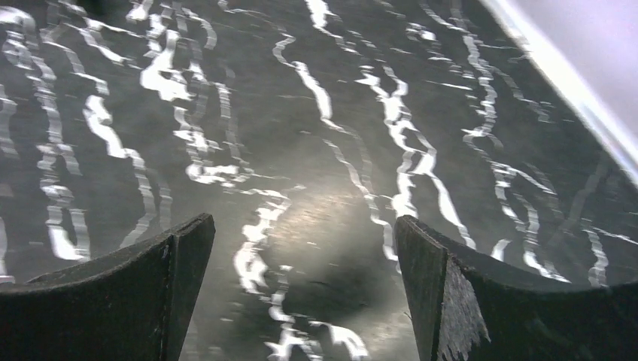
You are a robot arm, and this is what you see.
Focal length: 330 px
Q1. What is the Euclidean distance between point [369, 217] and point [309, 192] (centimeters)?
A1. 4.2

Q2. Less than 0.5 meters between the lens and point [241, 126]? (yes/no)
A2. yes

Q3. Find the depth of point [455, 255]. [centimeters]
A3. 9.3

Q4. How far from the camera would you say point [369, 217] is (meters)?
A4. 0.213

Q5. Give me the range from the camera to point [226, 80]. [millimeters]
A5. 235

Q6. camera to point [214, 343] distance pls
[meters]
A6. 0.198

